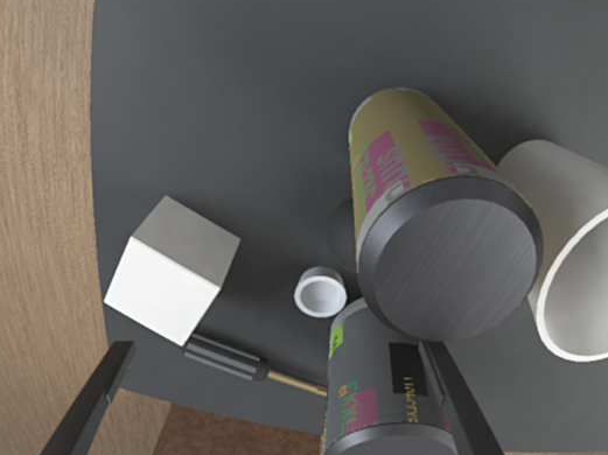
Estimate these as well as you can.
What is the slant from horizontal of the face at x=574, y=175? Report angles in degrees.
83 deg
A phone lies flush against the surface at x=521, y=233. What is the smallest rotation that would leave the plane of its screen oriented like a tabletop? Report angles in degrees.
0 deg
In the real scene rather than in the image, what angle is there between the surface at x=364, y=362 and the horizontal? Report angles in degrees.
90 deg
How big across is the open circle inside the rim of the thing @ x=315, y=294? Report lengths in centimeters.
2.5cm
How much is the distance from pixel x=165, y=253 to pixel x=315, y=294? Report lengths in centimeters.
10.5cm
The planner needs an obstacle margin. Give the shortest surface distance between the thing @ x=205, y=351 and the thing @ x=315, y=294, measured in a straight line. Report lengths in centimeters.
5.8cm
